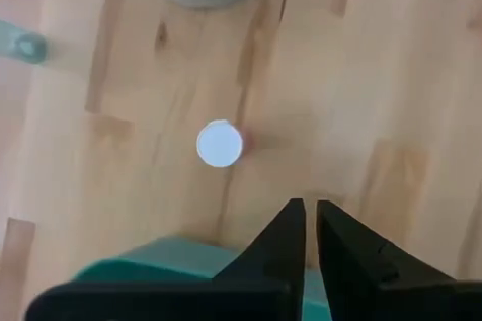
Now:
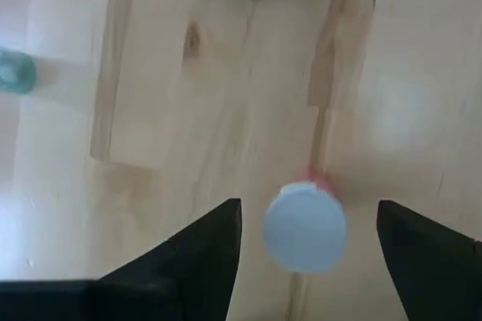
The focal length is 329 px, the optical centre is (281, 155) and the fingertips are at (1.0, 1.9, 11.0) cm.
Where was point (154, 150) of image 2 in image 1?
[132, 109]
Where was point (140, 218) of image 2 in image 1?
[119, 156]
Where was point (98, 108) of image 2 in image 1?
[93, 77]
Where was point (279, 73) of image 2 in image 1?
[219, 63]
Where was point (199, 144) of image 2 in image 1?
[163, 107]
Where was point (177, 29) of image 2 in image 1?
[151, 26]
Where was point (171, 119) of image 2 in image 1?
[145, 89]
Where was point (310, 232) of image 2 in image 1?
[222, 145]
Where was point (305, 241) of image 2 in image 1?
[219, 150]
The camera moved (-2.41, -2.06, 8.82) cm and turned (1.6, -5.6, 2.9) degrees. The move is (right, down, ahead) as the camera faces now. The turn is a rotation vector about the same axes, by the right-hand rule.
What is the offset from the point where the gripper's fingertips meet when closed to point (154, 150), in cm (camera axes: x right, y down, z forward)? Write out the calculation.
Match in image 1: (132, 109)
Lens distortion: small
Without the rotation = (132, 109) rotated by (-1.6, 5.6, -2.9) degrees = (168, 126)
Shift in y = 126 - 150 = -24 px
Pixels from centre = 126 - 155 = -29 px
Depth = (focal length * move down - pixels from centre * move ahead) / shift = (329 * (-2.06) - (-29) * 8.82) / (-24) = (-677.74 - (-255.78)) / (-24) = -421.96 / (-24) = 17.6 cm
Right of the camera = (x - centre x) * depth / focal length = (154 - 281) * 17.6 / 329 = -6.8 cm
Down from the camera = (y - centre y) * depth / focal length = (150 - 155) * 17.6 / 329 = -0.3 cm
From the fingertips = (right, down, depth) - fingertips = (-6.8, -0.3, 17.6) - (1.0, 1.9, 11.0) = (-7.8, -2.2, 6.6) cm
If I closed now, would that point be between the fingertips? no
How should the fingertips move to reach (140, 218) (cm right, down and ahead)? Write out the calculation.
Match in image 1: (119, 156)
Lens distortion: small
Without the rotation = (119, 156) rotated by (-1.6, 5.6, -2.9) degrees = (158, 172)
Shift in y = 172 - 218 = -46 px
Pixels from centre = 172 - 155 = 17 px
Depth = (focal length * move down - pixels from centre * move ahead) / shift = (329 * (-2.06) - 17 * 8.82) / (-46) = (-677.74 - 149.94) / (-46) = -827.68 / (-46) = 18.0 cm
Right of the camera = (x - centre x) * depth / focal length = (140 - 281) * 18.0 / 329 = -7.7 cm
Down from the camera = (y - centre y) * depth / focal length = (218 - 155) * 18.0 / 329 = 3.4 cm
From the fingertips = (right, down, depth) - fingertips = (-7.7, 3.4, 18.0) - (1.0, 1.9, 11.0) = (-8.7, 1.5, 7.0) cm
If I closed now, would that point be between the fingertips? no
